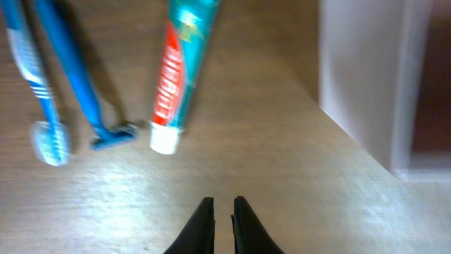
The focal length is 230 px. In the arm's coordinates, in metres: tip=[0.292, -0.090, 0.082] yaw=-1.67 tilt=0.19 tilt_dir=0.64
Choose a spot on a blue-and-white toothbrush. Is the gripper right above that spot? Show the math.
Blue-and-white toothbrush: at (49, 131)
Spot straight below the gripper: (240, 135)
Error right in the picture ≈ -0.156 m
Error up in the picture ≈ -0.001 m
Picture right, in the arm's axes = (cos(yaw), sin(yaw)) = (cos(-1.67), sin(-1.67)) = (-0.099, -0.995)
Picture up, in the arm's axes = (-sin(yaw), cos(yaw)) = (0.995, -0.099)
Move = error right × picture right + error up × picture up = -0.156 × (-0.099, -0.995) + (-0.001) × (0.995, -0.099) = (0.014, 0.155) m
Goal = tip + move = (0.292, -0.090) + (0.014, 0.155) = (0.306, 0.065) m
Distance to move = √(0.014² + 0.155²) = 0.156 m
Lined up (within 0.02 m)? 0.156 ≥ 0.02, so no
